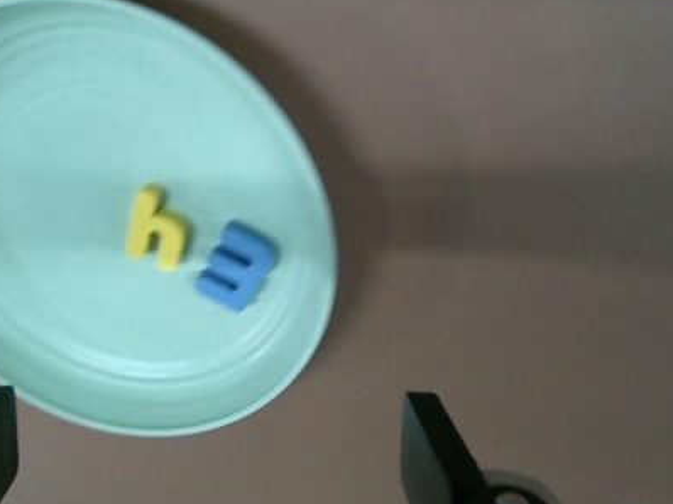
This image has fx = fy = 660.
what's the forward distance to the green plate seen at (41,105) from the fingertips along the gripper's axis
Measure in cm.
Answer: ~11.6 centimeters
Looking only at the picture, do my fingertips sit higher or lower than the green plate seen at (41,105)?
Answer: lower
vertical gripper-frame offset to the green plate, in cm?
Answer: up 8.2 centimeters
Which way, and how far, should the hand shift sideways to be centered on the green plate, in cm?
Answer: left 7.8 centimeters
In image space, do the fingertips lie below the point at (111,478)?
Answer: no
